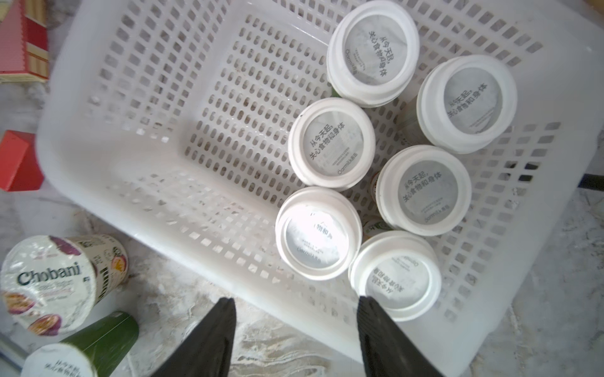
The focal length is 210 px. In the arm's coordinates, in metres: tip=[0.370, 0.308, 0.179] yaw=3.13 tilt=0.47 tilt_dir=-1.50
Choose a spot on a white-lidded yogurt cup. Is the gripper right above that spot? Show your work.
White-lidded yogurt cup: pixel (317, 228)
Spot straight below the gripper: (301, 254)
Gap right in the image ≈ 0.013 m
Gap up in the image ≈ 0.021 m
Image right, in the arm's axes = (cos(yaw), sin(yaw)) = (cos(3.13), sin(3.13)) = (-1.000, 0.012)
Image up, in the arm's axes = (-sin(yaw), cos(yaw)) = (-0.012, -1.000)
Move = gap right × image right + gap up × image up = 0.013 × (-1.000, 0.012) + 0.021 × (-0.012, -1.000) = (-0.013, -0.021) m
New position = tip + move = (0.370, 0.308) + (-0.013, -0.021) = (0.357, 0.287) m
Distance to move = √((-0.013)² + (-0.021)²) = 0.025 m
Lined up (within 0.02 m)? 0.025 ≥ 0.02, so no
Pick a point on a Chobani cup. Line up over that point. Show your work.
Chobani cup: pixel (59, 275)
Spot straight below the gripper: (301, 254)
Gap right in the image ≈ -0.240 m
Gap up in the image ≈ -0.033 m
Image right, in the arm's axes = (cos(yaw), sin(yaw)) = (cos(3.13), sin(3.13)) = (-1.000, 0.012)
Image up, in the arm's axes = (-sin(yaw), cos(yaw)) = (-0.012, -1.000)
Move = gap right × image right + gap up × image up = -0.240 × (-1.000, 0.012) + (-0.033) × (-0.012, -1.000) = (0.240, 0.030) m
New position = tip + move = (0.370, 0.308) + (0.240, 0.030) = (0.610, 0.338) m
Distance to move = √(0.240² + 0.030²) = 0.242 m
Already lined up (within 0.02 m)? 0.242 ≥ 0.02, so no
